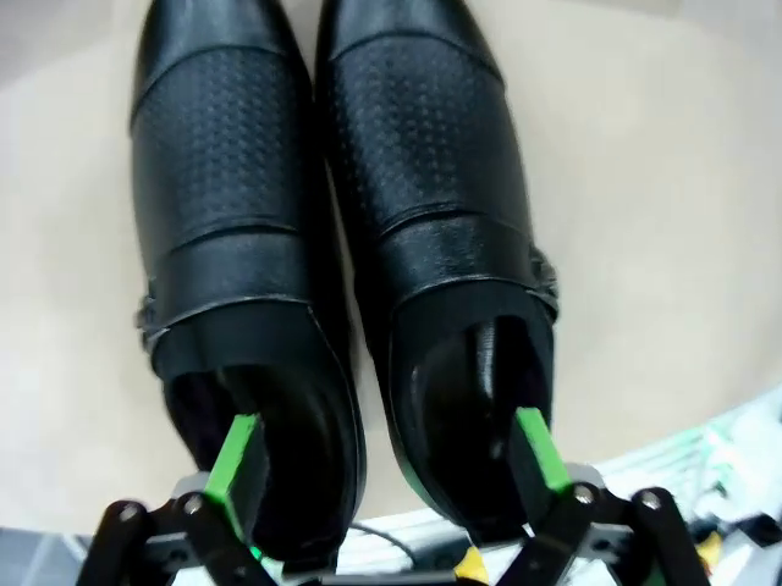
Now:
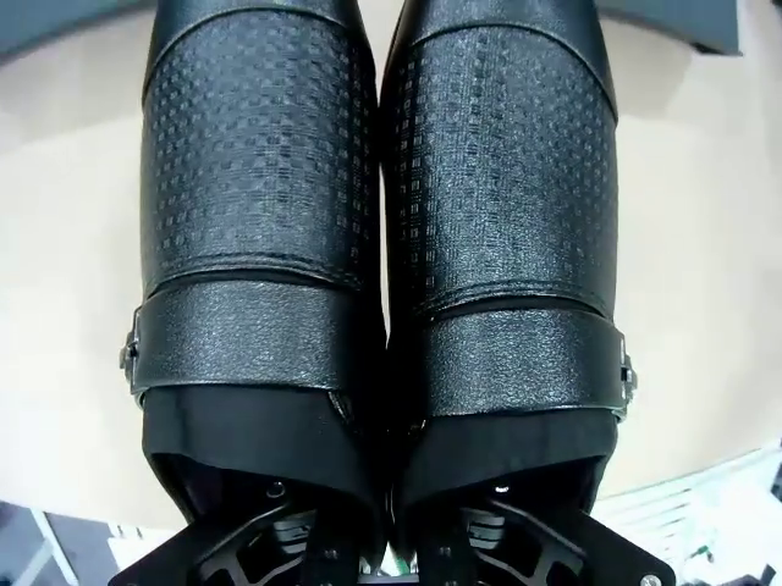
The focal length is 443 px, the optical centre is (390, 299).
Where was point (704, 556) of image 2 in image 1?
[717, 491]
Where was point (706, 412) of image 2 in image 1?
[735, 352]
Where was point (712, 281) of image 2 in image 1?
[744, 205]
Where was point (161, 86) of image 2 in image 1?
moved
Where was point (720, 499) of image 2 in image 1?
[734, 432]
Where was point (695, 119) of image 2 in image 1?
[719, 18]
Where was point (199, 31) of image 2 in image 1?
moved
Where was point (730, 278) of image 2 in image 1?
[760, 202]
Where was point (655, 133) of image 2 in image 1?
[677, 30]
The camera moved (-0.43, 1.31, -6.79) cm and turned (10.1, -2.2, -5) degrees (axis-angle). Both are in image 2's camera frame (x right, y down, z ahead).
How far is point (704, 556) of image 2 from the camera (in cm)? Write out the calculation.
Same point in image 1: (717, 491)
Lens distortion: too large to triangulate
Estimated depth ≈ 48.6 cm
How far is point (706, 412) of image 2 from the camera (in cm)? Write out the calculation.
Same point in image 1: (735, 352)
Lens distortion: too large to triangulate
Estimated depth ≈ 33.5 cm
